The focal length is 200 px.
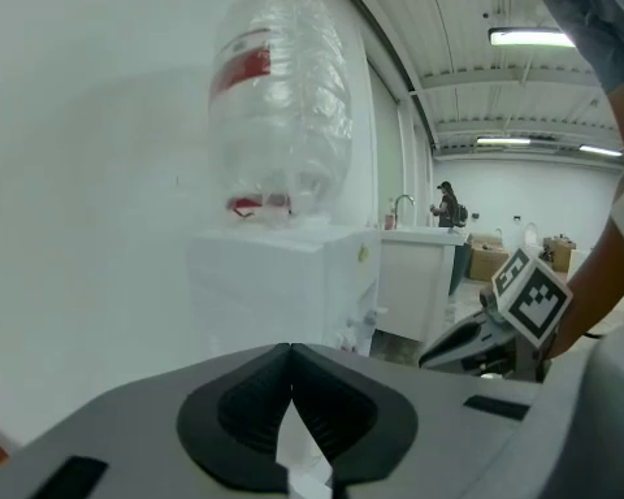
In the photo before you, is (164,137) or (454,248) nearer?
(164,137)

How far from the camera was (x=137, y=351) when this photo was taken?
0.959 ft

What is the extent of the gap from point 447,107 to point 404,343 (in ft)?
12.378

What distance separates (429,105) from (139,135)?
4046mm

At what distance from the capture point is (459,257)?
1.727 metres

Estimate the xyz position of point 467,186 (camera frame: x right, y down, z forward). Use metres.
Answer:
(3.803, -1.506, 4.051)

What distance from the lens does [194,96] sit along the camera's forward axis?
330 mm

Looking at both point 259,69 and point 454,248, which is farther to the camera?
point 454,248

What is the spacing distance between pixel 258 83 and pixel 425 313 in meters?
1.205

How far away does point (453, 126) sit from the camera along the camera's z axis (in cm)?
314.0

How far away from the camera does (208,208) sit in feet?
1.331

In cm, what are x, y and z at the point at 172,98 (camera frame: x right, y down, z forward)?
(-29.1, -32.9, 29.3)

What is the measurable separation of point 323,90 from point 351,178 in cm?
74.0

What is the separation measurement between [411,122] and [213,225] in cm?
295.1

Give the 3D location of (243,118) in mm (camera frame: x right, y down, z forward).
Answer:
(-90, -179, 227)

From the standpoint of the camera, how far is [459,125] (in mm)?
3065

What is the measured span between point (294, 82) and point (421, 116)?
3889mm

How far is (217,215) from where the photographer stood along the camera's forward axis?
427 millimetres

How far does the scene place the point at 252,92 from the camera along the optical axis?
0.215 metres

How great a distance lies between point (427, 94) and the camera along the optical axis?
7.488ft

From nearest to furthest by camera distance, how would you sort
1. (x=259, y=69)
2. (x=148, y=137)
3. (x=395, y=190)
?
(x=259, y=69) < (x=148, y=137) < (x=395, y=190)

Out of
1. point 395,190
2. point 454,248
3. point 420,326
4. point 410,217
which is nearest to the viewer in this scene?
point 454,248
